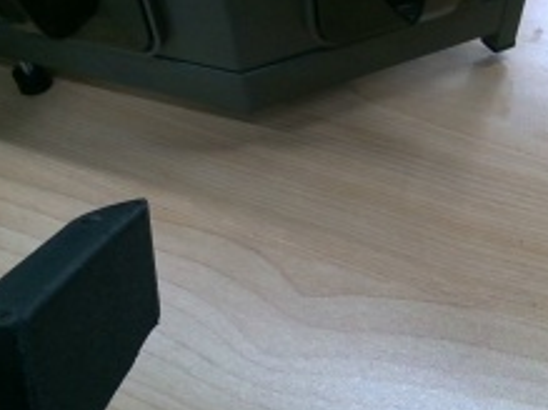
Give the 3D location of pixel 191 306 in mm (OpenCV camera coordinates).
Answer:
(-29, 36, 201)

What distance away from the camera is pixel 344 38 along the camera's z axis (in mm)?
208

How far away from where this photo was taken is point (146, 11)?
201 mm

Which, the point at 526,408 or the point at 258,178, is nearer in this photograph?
the point at 526,408

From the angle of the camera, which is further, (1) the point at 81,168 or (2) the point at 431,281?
(1) the point at 81,168

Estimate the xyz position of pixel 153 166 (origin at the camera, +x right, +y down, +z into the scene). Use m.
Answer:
(-0.051, -0.017, 0.244)

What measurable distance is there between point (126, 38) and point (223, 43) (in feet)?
0.133

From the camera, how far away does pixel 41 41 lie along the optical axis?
0.821ft

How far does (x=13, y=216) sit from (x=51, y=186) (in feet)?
0.062

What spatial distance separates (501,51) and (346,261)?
0.449ft

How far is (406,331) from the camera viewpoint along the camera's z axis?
184 mm

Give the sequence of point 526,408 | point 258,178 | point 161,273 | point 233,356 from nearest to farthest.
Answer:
point 526,408 → point 233,356 → point 161,273 → point 258,178

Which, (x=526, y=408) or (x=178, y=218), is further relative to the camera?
(x=178, y=218)

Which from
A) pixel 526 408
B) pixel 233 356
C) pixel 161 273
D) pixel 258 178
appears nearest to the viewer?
pixel 526 408

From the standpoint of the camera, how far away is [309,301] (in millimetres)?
196

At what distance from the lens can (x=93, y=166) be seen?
24.9 centimetres

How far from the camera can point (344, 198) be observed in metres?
0.221

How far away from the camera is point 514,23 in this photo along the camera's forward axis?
0.242m

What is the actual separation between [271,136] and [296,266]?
69mm

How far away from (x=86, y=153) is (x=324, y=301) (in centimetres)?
13.1

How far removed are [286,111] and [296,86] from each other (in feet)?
0.104

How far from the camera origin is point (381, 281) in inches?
7.75

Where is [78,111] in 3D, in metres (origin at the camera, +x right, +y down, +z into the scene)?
(-0.093, -0.045, 0.272)
